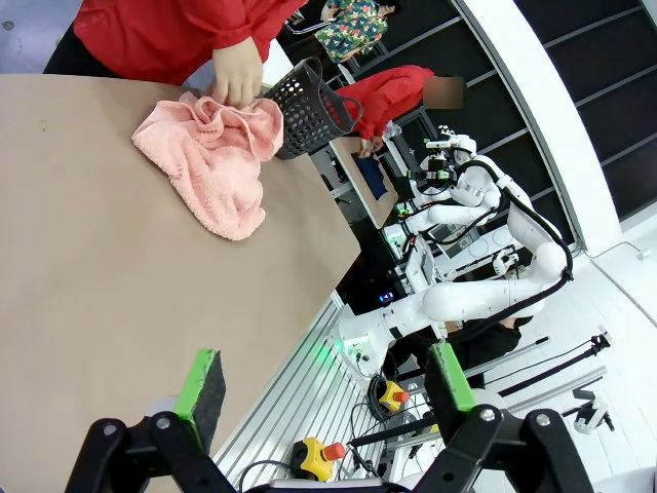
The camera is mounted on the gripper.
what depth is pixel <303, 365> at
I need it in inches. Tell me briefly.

Depth: 36.5 in.

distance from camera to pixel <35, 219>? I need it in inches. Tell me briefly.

It's roughly 13.0 in from the lens.

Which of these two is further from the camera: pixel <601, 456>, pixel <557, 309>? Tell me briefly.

Pixel <557, 309>, it's more distant.

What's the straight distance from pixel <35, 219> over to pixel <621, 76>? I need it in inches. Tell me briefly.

208.0 in or so.

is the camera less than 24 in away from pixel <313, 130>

no

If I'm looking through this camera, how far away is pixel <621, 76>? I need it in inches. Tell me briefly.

Around 124.0 in.

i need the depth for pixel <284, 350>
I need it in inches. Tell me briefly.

25.6 in.

